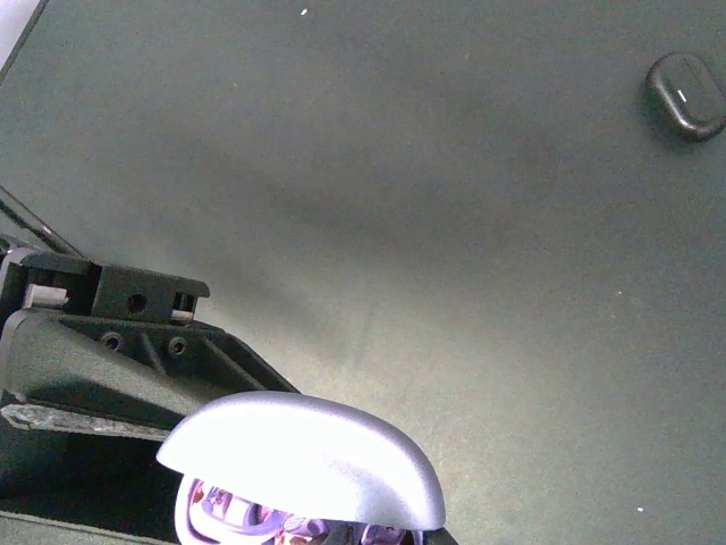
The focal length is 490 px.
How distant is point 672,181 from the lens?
350 mm

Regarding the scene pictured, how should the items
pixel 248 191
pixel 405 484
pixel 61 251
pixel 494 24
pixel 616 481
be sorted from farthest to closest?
pixel 61 251
pixel 248 191
pixel 494 24
pixel 616 481
pixel 405 484

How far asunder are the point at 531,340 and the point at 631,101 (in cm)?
19.3

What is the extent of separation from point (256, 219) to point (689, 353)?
0.355 m

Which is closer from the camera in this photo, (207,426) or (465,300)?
(207,426)

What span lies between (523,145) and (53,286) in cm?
33.3

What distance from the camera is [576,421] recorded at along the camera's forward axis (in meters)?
0.357

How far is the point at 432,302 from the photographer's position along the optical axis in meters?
0.392

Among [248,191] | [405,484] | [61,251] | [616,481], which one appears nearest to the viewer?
[405,484]

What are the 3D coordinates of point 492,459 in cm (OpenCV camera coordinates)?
(9.9, 14.3, 37.2)

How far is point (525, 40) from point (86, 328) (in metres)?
0.378

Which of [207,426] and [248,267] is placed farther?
[248,267]

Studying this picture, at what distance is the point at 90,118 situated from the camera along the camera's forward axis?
49.7cm

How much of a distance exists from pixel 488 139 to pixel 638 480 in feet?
0.907

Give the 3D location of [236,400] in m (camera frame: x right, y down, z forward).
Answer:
(-0.028, 0.028, 0.108)

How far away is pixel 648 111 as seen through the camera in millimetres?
357

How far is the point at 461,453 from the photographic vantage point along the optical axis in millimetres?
378

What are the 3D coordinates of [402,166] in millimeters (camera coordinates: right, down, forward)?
(32, -87, 406)

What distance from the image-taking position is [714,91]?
0.328 m

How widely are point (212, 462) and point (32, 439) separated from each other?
6.0 centimetres

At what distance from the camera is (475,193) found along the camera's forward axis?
15.27 inches

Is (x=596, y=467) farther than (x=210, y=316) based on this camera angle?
No

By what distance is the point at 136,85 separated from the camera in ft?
1.589
